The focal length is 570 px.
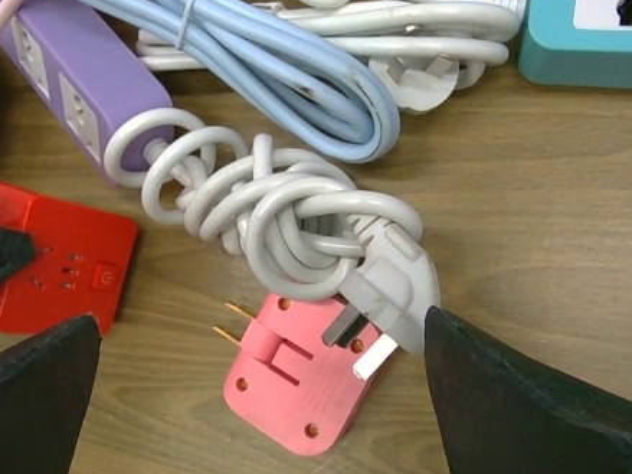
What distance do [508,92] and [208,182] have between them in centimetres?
13.1

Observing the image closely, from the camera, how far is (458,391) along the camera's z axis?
12.1 cm

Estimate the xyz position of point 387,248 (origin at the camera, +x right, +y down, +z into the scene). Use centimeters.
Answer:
(2.3, 0.4, 18.8)

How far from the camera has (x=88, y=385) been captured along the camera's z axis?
5.55 inches

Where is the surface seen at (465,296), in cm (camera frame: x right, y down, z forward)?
(6.1, 2.4, 23.7)

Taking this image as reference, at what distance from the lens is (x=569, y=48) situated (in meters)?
0.204

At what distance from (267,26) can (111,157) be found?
85mm

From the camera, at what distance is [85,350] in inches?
5.52

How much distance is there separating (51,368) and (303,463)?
0.506ft

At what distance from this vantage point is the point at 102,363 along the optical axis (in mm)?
282

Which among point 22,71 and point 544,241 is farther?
point 22,71

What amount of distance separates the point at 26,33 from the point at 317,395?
0.214 m

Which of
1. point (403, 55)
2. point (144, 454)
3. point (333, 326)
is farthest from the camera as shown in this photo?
point (144, 454)

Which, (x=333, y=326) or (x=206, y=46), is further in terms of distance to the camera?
(x=206, y=46)

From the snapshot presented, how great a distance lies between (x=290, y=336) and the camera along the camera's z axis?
24.0 cm

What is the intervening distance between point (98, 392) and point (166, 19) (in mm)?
182

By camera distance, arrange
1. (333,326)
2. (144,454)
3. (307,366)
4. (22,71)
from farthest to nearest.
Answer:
(22,71) > (144,454) > (307,366) > (333,326)

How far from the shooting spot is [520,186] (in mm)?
238

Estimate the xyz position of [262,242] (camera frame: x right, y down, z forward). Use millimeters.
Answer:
(-20, 2, 211)

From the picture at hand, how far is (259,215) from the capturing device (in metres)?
0.205

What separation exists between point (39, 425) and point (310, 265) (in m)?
0.130

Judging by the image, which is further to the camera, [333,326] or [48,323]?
[48,323]

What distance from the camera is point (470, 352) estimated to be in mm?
113
